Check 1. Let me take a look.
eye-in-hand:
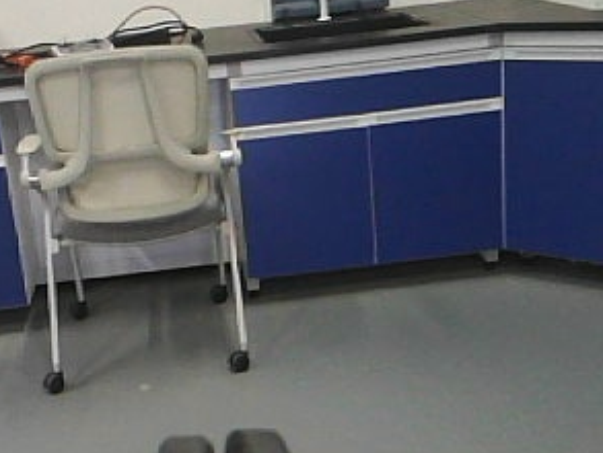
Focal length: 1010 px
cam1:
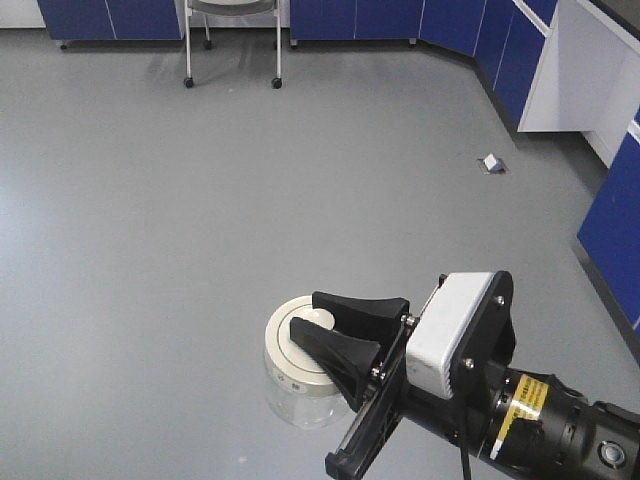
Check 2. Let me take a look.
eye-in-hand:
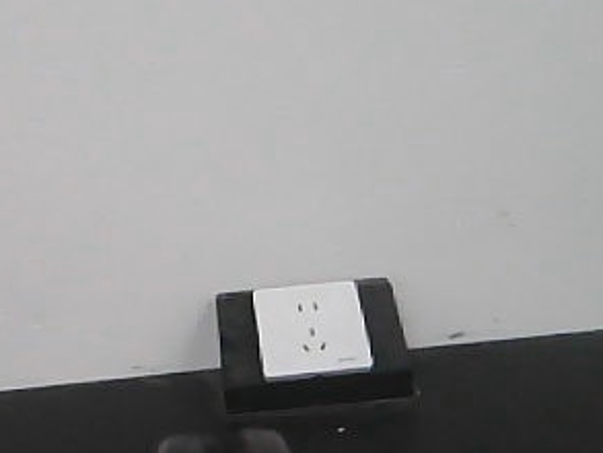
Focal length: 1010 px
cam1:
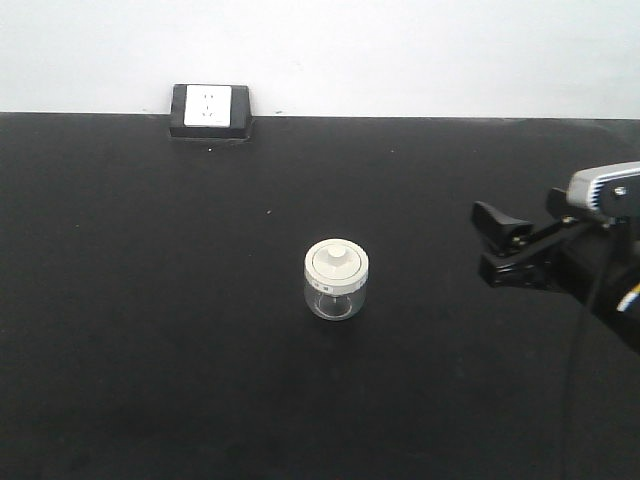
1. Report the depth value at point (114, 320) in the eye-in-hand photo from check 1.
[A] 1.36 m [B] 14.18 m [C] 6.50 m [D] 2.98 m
[D]
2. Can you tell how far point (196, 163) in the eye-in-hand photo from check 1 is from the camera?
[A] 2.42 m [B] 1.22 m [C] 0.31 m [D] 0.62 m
[A]
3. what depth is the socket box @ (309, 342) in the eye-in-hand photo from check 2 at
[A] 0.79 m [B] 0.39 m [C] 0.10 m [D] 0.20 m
[A]
